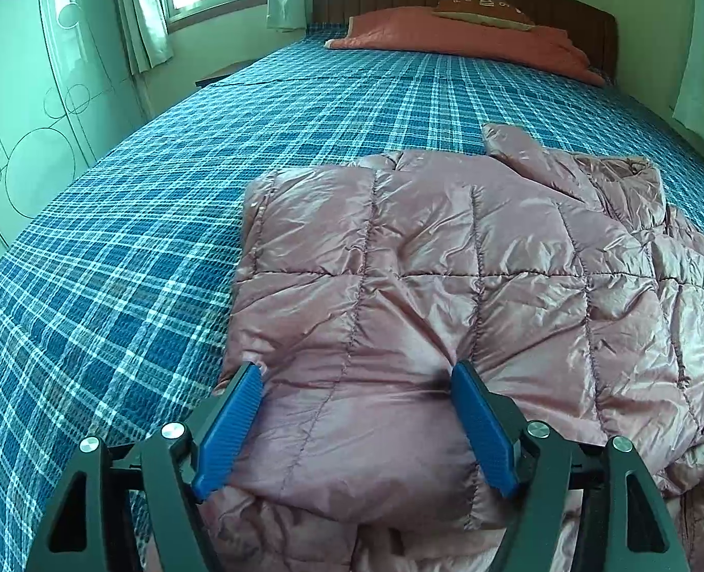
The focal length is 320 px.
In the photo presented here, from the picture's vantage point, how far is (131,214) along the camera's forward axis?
0.782 feet

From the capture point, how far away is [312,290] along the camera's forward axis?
0.124 m

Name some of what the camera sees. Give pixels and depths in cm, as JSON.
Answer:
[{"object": "blue plaid bedsheet", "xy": [100, 262], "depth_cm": 19.6}, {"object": "pink quilted puffer jacket", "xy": [460, 273], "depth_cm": 12.4}]

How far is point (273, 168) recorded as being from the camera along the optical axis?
26.9 centimetres

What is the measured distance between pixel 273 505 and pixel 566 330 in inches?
4.92

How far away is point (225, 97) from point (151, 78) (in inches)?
69.57

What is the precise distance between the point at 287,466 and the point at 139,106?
8.014 ft

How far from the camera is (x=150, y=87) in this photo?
149.5cm

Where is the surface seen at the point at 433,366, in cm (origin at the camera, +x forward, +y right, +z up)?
(10.6, 2.9, -2.8)

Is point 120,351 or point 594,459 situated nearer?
point 594,459

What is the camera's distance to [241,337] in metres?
0.118

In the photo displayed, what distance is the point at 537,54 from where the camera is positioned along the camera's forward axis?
69.4cm

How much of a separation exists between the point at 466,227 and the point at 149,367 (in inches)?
6.88

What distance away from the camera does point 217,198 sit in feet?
0.786

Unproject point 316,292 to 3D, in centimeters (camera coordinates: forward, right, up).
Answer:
(12.3, -1.4, -0.3)

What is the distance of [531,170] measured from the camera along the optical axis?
0.635ft

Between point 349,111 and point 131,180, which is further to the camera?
point 349,111

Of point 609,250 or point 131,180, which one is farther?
point 131,180
